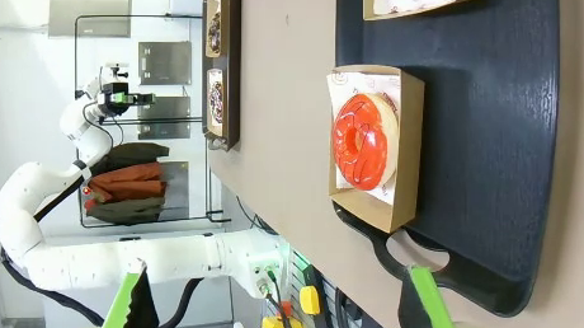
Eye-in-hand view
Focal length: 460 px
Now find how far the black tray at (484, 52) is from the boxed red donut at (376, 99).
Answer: 12.0 cm.
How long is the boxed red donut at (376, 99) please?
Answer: 15.1 cm.
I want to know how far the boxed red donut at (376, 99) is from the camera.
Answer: 41.6 cm.
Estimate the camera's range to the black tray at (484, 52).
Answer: 31.9 cm.
